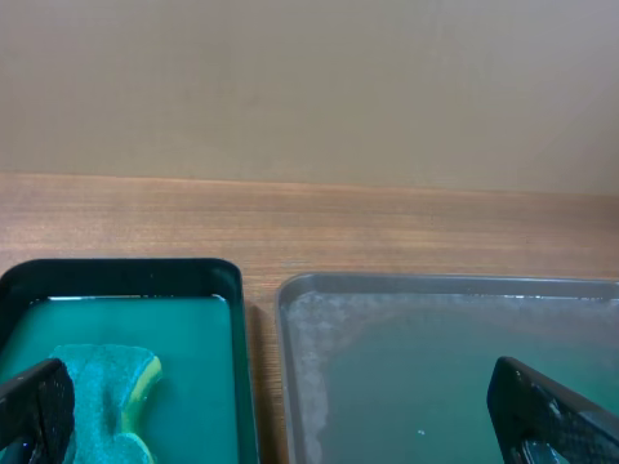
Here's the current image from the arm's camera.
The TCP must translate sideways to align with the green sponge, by 105mm left.
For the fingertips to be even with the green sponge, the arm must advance 127mm.
